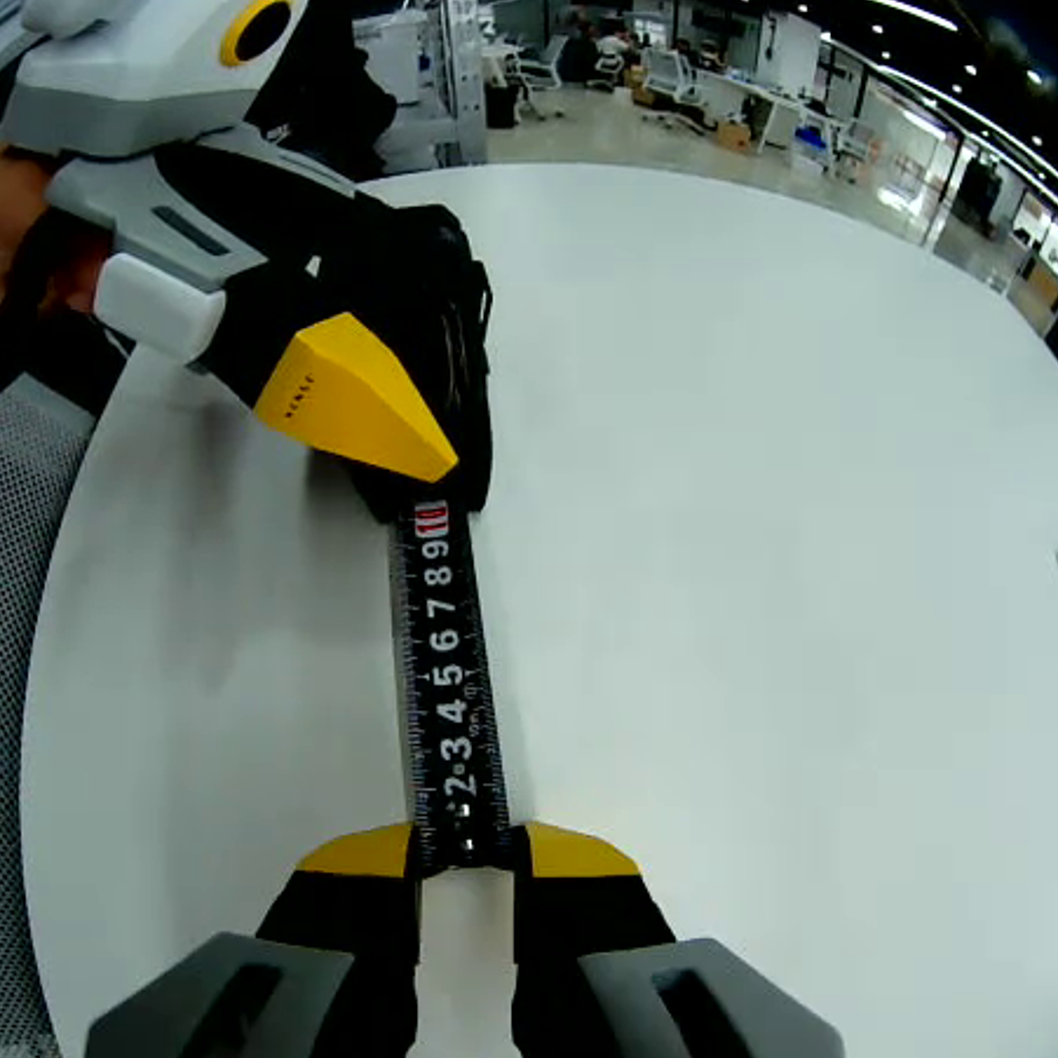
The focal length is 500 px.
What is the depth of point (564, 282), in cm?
22.0
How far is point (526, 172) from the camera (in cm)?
32.8
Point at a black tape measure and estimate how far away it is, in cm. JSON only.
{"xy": [460, 824], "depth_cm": 10.5}
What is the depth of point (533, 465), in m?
0.173
